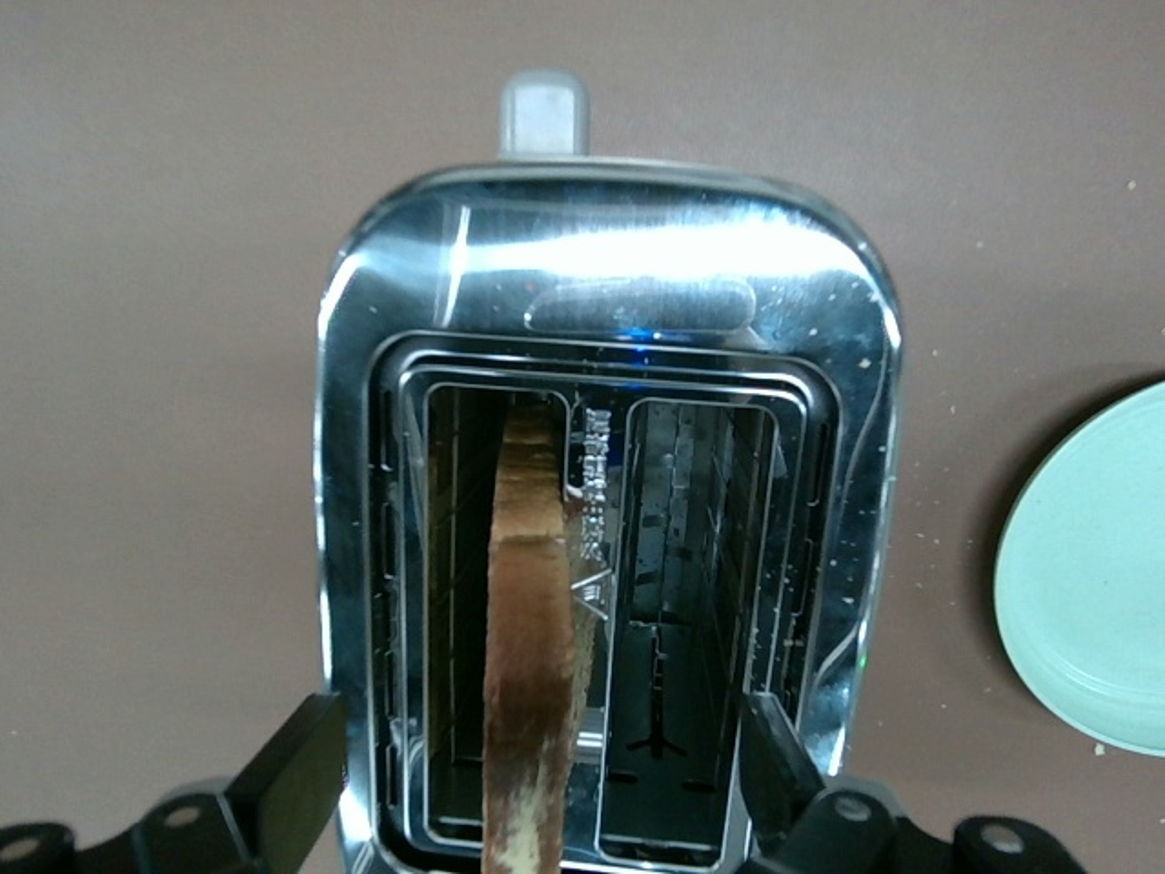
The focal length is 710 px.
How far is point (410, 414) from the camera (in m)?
0.18
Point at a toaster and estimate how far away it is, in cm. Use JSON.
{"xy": [698, 317], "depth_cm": 16.6}
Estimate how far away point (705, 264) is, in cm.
16.4
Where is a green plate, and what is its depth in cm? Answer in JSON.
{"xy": [1082, 550], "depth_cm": 34.7}
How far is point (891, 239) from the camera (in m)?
0.33
